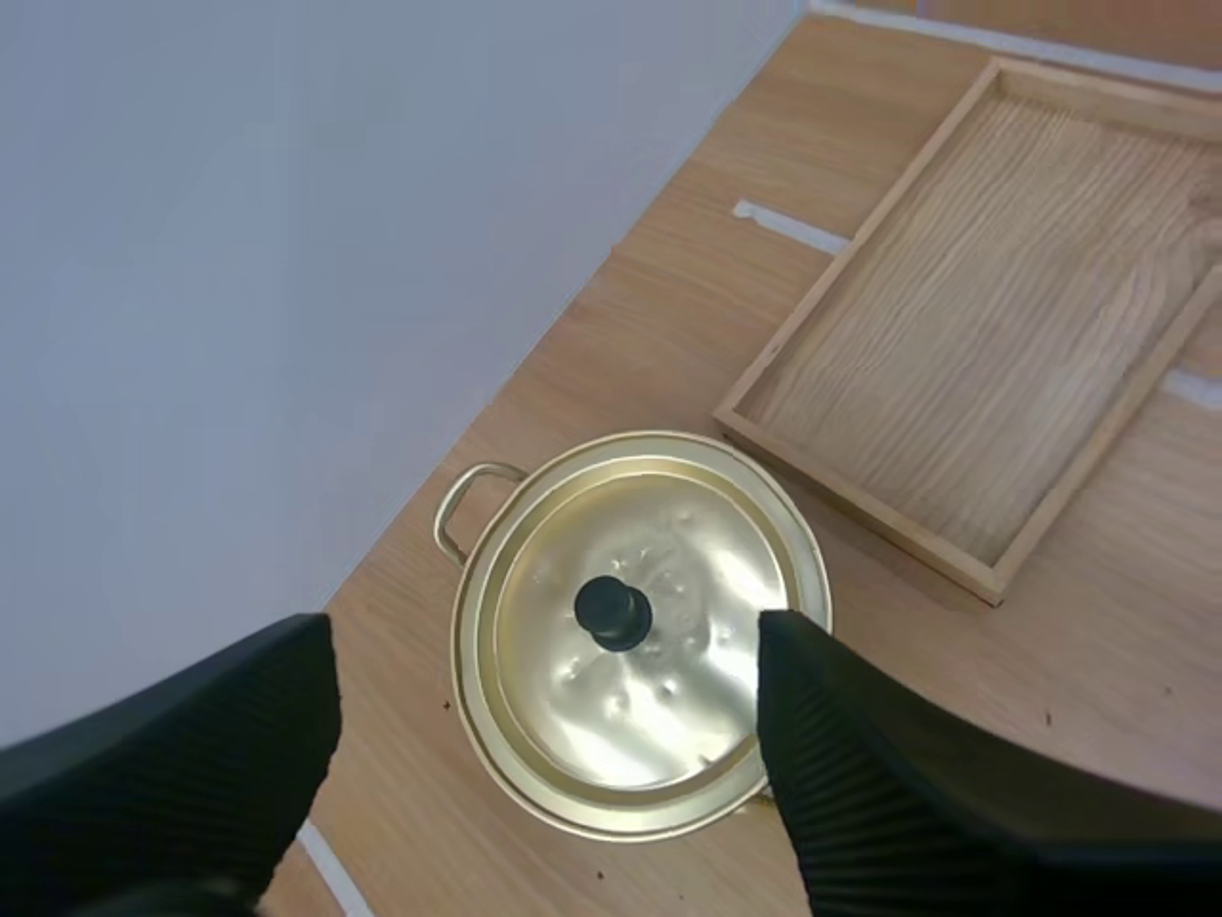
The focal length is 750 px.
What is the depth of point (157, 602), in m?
0.378
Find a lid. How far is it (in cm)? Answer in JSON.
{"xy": [667, 633], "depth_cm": 29.9}
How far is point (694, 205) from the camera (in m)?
0.481
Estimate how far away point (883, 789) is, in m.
0.072
